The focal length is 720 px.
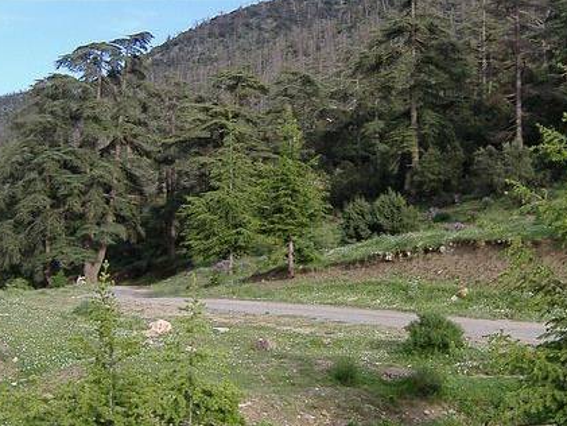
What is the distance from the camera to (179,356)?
7991 mm

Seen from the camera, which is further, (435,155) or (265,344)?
(435,155)

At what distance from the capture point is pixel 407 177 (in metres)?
45.7

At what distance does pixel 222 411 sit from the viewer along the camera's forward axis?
8121 mm

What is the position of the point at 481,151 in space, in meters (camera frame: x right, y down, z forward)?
(10.75, -3.33, 39.77)

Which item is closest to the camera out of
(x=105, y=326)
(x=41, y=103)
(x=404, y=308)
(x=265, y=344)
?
(x=105, y=326)

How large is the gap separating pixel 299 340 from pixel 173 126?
52.3 meters

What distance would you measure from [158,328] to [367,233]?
19.7 meters

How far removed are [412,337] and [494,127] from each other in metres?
31.7

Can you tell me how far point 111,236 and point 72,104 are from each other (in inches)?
396

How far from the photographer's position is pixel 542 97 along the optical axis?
43.0 metres

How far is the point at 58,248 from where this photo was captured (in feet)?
156

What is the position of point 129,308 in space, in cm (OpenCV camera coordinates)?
(-574, 355, 2686)

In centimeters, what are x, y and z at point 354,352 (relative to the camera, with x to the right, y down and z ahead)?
(170, 332, 1731)

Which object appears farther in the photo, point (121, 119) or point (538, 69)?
point (121, 119)

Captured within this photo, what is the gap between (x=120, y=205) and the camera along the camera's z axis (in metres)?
50.5

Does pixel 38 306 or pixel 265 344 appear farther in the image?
pixel 38 306

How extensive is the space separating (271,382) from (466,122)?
3601 centimetres

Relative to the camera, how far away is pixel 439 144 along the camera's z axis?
4564 centimetres

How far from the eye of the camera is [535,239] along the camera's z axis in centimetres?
2591

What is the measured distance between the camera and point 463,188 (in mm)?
43153

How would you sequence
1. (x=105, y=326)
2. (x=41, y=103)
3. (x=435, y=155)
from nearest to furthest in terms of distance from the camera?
(x=105, y=326), (x=435, y=155), (x=41, y=103)

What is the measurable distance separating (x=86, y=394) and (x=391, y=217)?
3043 centimetres
